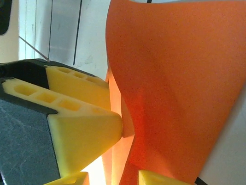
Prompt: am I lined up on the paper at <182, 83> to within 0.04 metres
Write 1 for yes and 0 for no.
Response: 0

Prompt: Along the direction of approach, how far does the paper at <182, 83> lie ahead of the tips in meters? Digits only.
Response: 0.020

